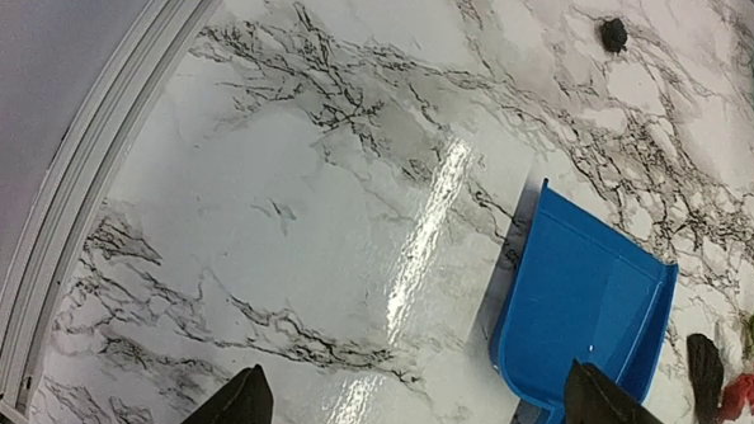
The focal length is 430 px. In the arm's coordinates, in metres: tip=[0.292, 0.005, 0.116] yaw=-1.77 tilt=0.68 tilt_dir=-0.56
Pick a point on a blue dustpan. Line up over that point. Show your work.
Blue dustpan: at (590, 296)
Spot straight below the gripper: (356, 326)
Offset right in the image: about 0.136 m
Offset up in the image: about 0.006 m
Image right, in the arm's axes = (cos(yaw), sin(yaw)) = (cos(-1.77), sin(-1.77)) = (-0.198, -0.980)
Image up, in the arm's axes = (-sin(yaw), cos(yaw)) = (0.980, -0.198)
Move = offset right * image right + offset up * image up = 0.136 * (-0.198, -0.980) + 0.006 * (0.980, -0.198) = (-0.021, -0.134) m
New position = tip + move = (0.292, 0.005) + (-0.021, -0.134) = (0.271, -0.129) m
Length of the move = sqrt((-0.021)^2 + (-0.134)^2) = 0.136 m
Already lined up (within 0.02 m)? 0.136 >= 0.02, so no
